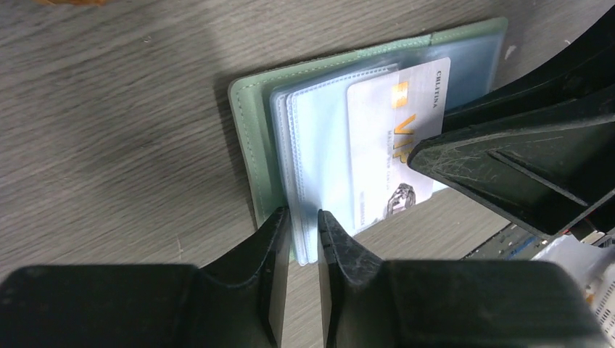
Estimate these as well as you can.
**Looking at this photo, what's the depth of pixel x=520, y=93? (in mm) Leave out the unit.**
154

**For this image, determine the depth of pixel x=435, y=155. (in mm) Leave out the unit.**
147

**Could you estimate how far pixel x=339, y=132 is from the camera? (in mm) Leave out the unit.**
139

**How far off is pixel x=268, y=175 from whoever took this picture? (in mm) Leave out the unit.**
141

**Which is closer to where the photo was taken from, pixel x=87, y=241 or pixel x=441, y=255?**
pixel x=87, y=241

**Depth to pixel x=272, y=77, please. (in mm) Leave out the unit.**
124

